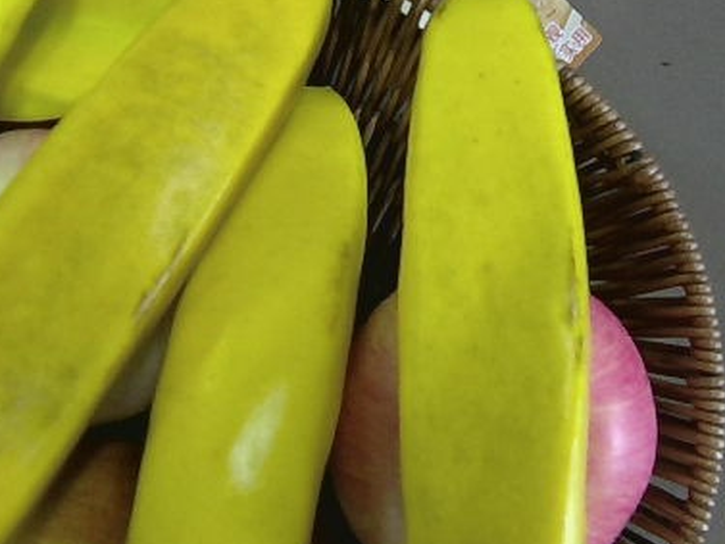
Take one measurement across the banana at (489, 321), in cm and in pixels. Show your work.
Actual size ≈ 3.6 cm
Edge pixels: (399, 321), (587, 321)
Size in pixels = 587 - 399 = 188 px
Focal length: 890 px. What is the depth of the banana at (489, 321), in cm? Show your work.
Depth = focal length × actual size / size in pixels = 890 × 3.6 / 188 = 17.0 cm
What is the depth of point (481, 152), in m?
0.179
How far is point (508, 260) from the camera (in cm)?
17.0
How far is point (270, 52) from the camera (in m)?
0.196
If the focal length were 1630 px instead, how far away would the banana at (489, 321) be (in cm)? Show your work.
Depth = focal length × actual size / size in pixels = 1630 × 3.6 / 188 = 31.2 cm
